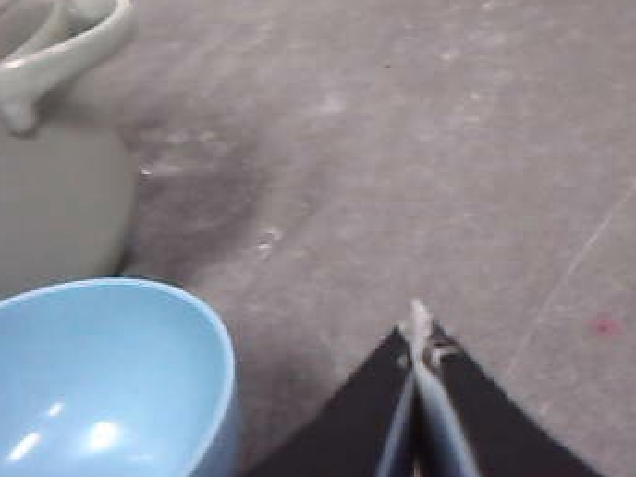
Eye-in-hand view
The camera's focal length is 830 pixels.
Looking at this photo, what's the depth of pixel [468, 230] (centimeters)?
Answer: ~36.5 centimeters.
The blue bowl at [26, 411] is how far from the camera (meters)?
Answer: ~0.295 meters.
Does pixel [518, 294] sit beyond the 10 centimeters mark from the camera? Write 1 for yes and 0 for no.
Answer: 1
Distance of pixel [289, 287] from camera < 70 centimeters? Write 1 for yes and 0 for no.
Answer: 1
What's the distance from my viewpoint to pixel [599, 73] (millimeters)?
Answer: ~457 millimeters.
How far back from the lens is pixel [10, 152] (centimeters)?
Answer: ~30.1 centimeters.
